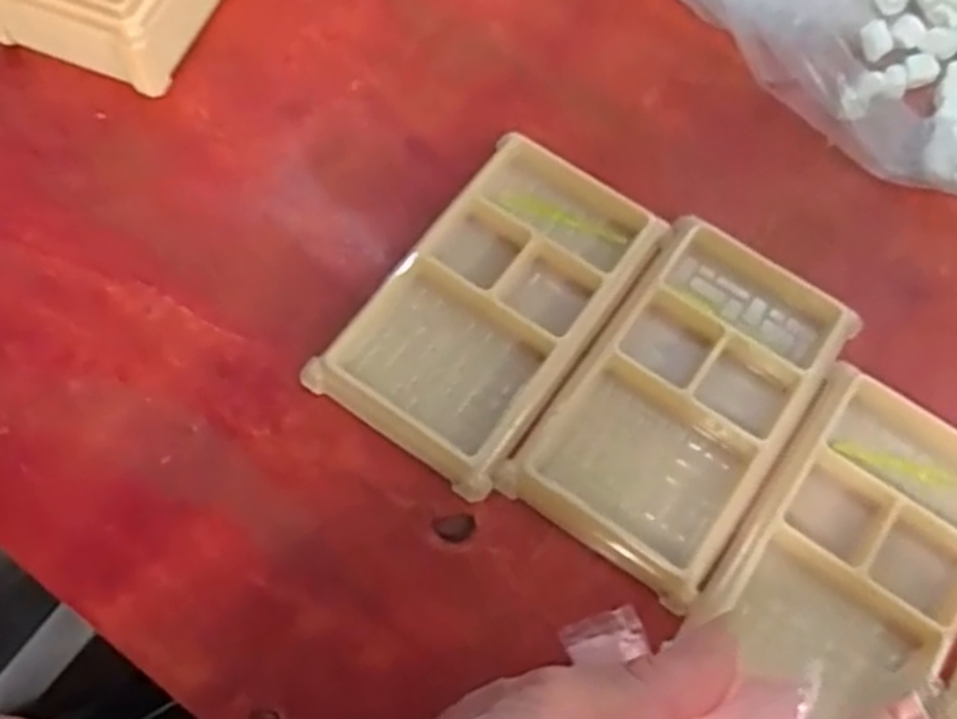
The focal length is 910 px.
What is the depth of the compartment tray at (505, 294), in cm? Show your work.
Endpoints: (574, 165), (388, 439)
Physical size ≈ 12.7 cm
Apparent size = √((574 − 388)² + (439 − 165)²) = 331 px
Depth = focal length × physical size / apparent size = 910 × 12.7 / 331 = 34.9 cm
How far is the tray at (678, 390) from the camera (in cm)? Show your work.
Endpoints: (781, 268), (587, 546)
Physical size ≈ 12.5 cm
Apparent size = √((781 − 587)² + (546 − 268)²) = 339 px
Depth = focal length × physical size / apparent size = 910 × 12.5 / 339 = 33.6 cm
